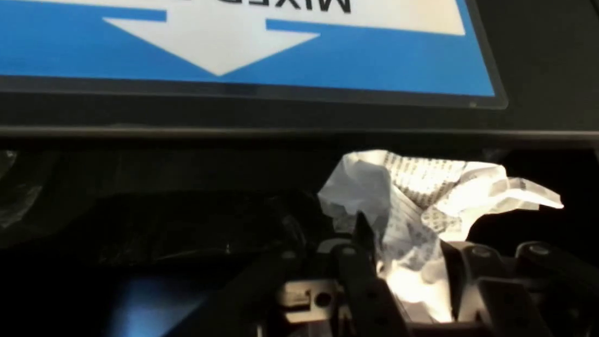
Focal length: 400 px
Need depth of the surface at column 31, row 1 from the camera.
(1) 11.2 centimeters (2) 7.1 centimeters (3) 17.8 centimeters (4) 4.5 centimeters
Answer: 3
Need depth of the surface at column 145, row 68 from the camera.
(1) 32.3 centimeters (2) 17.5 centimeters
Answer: 2
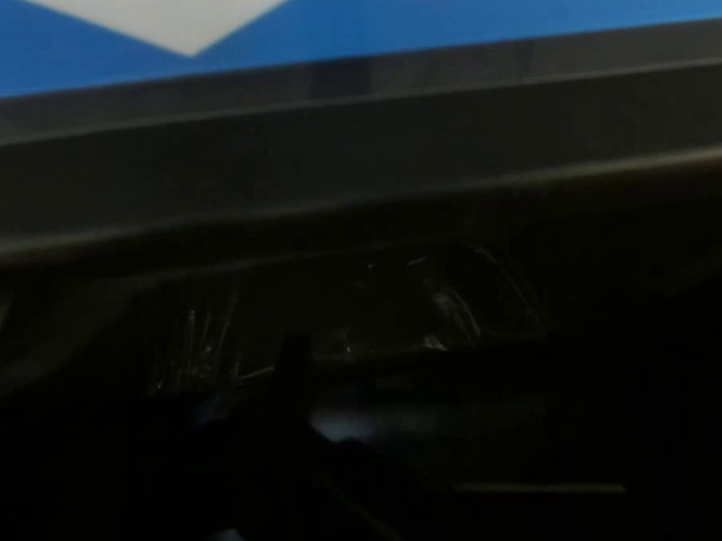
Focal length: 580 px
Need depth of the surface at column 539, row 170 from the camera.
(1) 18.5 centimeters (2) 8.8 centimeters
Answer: 2
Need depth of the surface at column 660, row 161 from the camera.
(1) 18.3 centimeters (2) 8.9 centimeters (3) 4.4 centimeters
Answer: 2
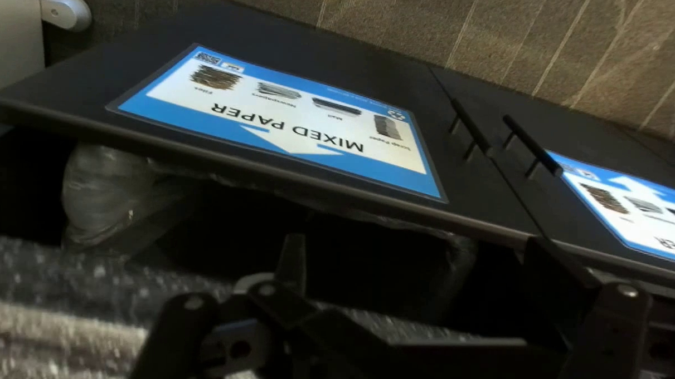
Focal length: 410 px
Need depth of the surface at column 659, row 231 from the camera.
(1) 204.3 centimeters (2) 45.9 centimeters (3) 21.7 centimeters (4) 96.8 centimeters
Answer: 2
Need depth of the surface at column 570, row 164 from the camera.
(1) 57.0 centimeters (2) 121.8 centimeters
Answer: 1
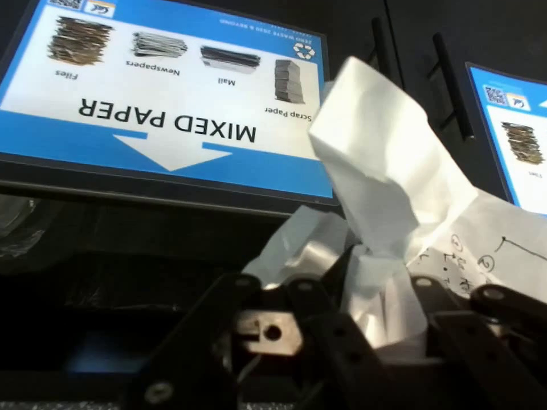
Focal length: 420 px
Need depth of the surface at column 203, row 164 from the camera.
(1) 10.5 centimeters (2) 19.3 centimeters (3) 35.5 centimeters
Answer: 3
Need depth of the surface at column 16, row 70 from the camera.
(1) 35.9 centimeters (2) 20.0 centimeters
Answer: 1
